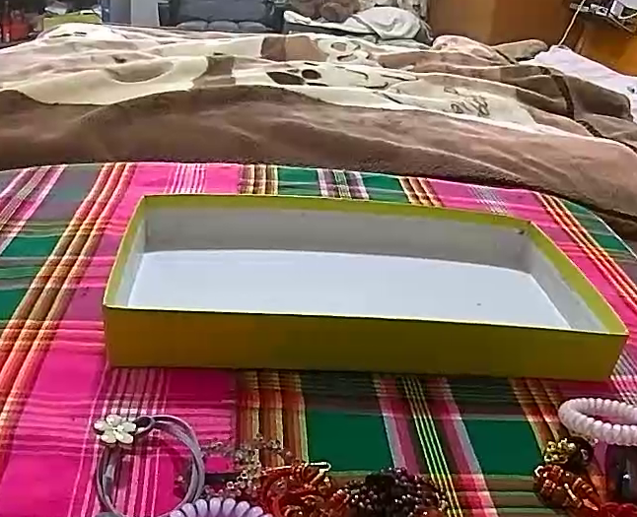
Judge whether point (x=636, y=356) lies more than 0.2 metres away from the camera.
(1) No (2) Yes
(2) Yes
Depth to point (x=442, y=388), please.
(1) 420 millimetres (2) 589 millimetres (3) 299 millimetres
(3) 299 millimetres
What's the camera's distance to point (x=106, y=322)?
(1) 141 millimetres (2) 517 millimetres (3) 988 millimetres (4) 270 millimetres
(4) 270 millimetres
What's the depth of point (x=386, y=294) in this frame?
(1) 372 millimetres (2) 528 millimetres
(1) 372 millimetres
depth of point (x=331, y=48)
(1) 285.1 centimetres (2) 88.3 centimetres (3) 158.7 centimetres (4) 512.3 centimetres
(3) 158.7 centimetres
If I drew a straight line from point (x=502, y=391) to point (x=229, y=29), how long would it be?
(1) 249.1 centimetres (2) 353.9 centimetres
(1) 249.1 centimetres
